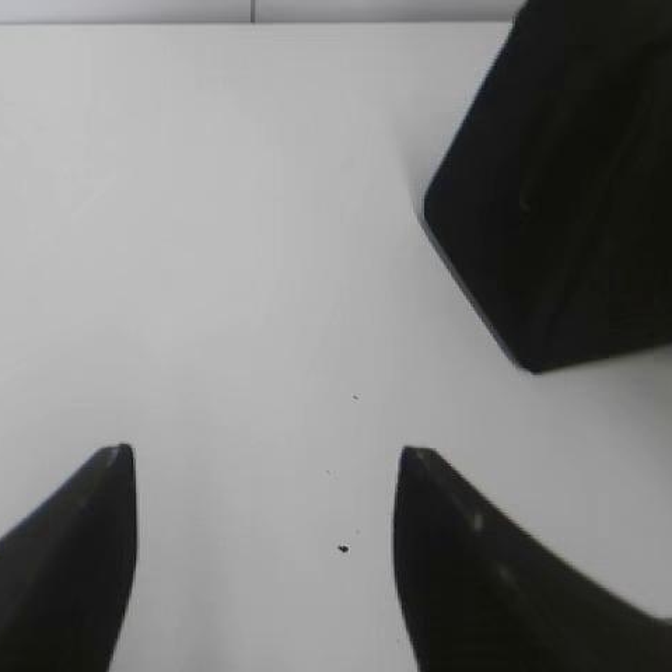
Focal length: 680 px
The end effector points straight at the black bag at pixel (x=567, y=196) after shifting 162 mm right and 4 mm up.
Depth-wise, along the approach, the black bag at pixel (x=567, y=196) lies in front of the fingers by 266 mm.
